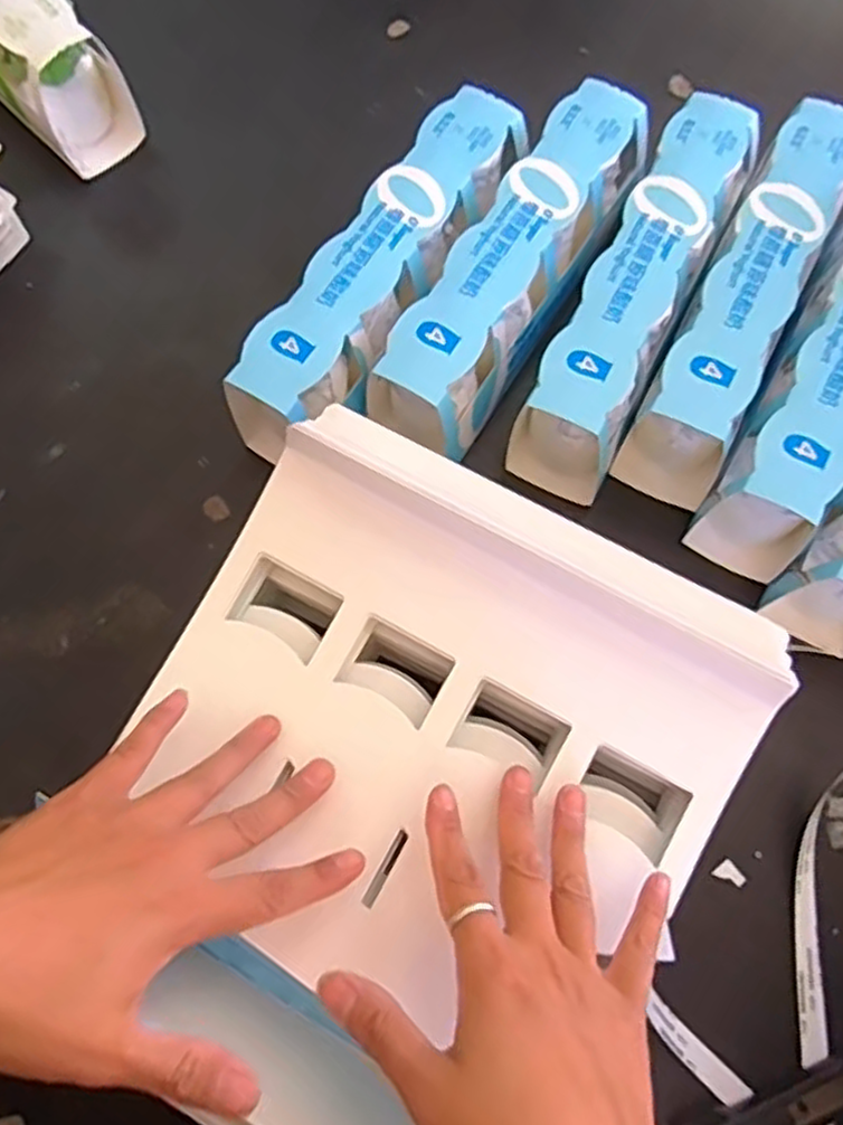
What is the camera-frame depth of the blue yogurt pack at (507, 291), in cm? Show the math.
Edge pixels: (621, 88), (400, 435)
Physical size across the view ≈ 27.9 cm
Size in pixels = √((621 − 400)² + (435 − 88)²) = 411 px
Focal length ≈ 790 px
Distance = focal length × physical size / size in pixels = 790 × 27.9 / 411 = 53.6 cm
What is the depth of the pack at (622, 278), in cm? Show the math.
Edge pixels: (726, 97), (540, 489)
Physical size across the view ≈ 29.4 cm
Size in pixels = √((726 − 540)² + (489 − 97)²) = 434 px
Distance = focal length × physical size / size in pixels = 790 × 29.4 / 434 = 53.5 cm
